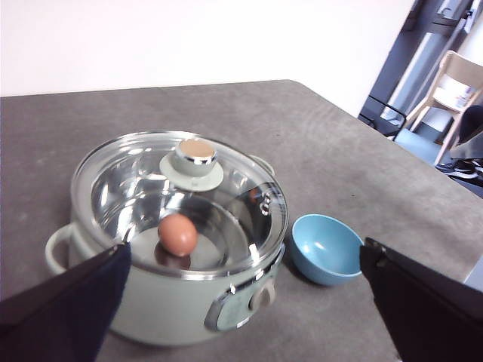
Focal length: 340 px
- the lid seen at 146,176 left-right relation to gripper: left
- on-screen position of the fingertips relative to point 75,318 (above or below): above
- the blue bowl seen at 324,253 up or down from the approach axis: down
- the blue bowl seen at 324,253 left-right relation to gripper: right
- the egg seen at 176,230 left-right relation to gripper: left
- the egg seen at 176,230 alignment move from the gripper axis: left by 3.4 inches and down by 5.1 inches
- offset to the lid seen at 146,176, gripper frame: left by 5.2 inches, down by 3.1 inches and forward by 12.1 inches
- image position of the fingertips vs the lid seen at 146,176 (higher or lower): lower
